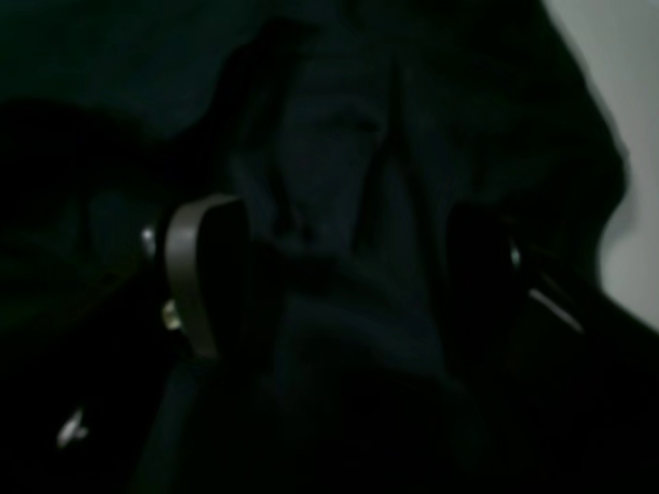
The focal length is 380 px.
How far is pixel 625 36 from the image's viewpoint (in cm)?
25.9

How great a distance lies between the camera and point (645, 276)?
195mm

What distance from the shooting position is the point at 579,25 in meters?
0.26

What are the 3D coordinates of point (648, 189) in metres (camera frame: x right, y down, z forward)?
(0.189, -0.034, 0.215)

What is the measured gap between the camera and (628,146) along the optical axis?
0.22 metres

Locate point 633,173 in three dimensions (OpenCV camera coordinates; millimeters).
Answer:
(182, -44, 218)

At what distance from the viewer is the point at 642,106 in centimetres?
23.7

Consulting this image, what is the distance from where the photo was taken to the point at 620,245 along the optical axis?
0.20 metres

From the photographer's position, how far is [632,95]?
0.24 metres

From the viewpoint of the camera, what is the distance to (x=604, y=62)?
0.25m

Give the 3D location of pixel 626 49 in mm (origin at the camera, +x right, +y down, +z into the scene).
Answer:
(208, -138, 254)

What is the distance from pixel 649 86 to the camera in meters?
0.24
